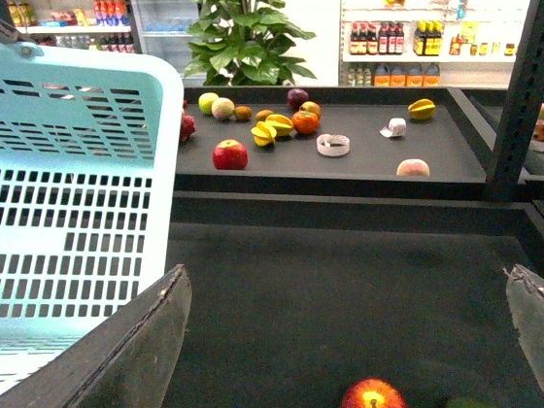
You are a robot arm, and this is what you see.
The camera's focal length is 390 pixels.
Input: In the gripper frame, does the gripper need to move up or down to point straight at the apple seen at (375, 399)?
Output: down
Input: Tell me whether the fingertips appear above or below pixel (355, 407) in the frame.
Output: above
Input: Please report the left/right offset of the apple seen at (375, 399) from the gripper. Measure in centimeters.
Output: right: 6.8 centimeters
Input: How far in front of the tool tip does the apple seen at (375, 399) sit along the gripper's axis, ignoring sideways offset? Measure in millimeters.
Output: 181 millimeters
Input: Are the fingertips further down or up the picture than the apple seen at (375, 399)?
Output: up
